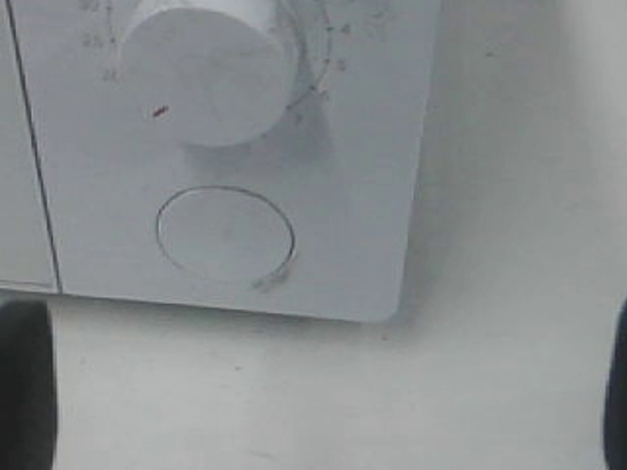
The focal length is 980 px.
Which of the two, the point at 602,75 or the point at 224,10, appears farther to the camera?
the point at 602,75

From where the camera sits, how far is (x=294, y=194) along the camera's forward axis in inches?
9.59

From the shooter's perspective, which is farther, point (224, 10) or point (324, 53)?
point (324, 53)

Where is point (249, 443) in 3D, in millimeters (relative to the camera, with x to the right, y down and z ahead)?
(-17, 54, 268)

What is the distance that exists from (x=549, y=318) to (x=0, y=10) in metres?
0.184

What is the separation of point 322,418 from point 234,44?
0.121m

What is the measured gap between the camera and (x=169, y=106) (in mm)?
206

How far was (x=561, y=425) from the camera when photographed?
277 mm

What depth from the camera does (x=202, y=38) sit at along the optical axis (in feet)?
0.633

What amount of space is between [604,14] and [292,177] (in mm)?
256

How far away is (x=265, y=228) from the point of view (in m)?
0.253

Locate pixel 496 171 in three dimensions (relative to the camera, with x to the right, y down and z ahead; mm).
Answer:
(66, -23, 354)

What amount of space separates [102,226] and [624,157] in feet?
0.661

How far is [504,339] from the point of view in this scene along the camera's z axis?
298mm

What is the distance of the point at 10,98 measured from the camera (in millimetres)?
233

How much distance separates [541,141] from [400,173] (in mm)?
147

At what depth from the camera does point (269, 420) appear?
10.77 inches

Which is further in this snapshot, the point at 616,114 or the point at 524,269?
the point at 616,114

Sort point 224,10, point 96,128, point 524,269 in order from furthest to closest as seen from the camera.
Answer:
point 524,269 > point 96,128 > point 224,10

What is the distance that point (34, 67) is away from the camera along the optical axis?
22.5 centimetres

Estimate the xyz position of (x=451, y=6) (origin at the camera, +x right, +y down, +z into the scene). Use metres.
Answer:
(0.063, -0.103, 0.434)

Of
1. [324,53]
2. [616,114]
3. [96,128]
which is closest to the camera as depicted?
[324,53]

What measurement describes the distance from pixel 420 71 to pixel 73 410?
0.134 m
